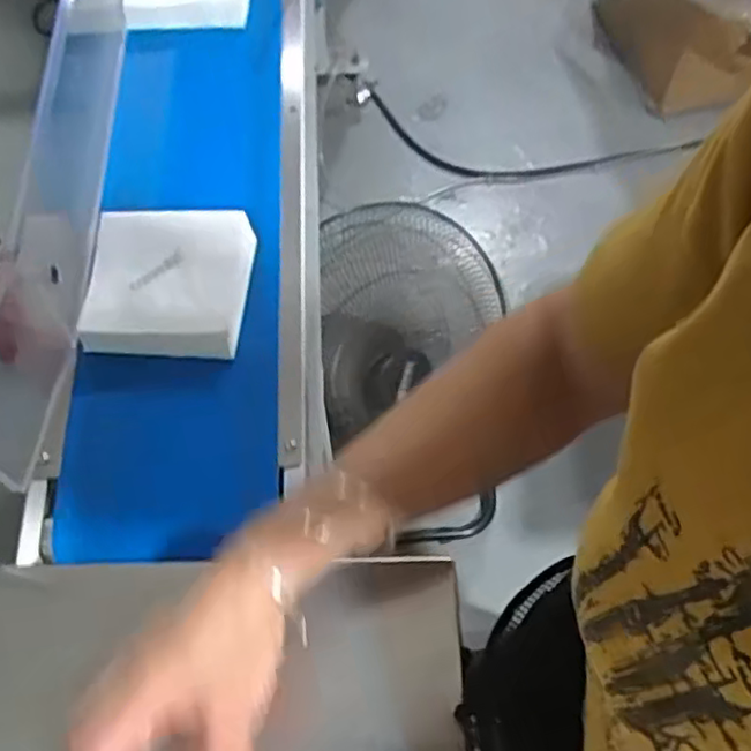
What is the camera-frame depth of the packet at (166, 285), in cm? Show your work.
Edges: (88, 285), (249, 285)
Actual size parallel to the image plane ≈ 12.4 cm
Apparent size = 249 − 88 = 161 px
Focal length ≈ 750 px
Depth = focal length × actual size ÷ apparent size = 750 × 12.4 ÷ 161 = 57.8 cm
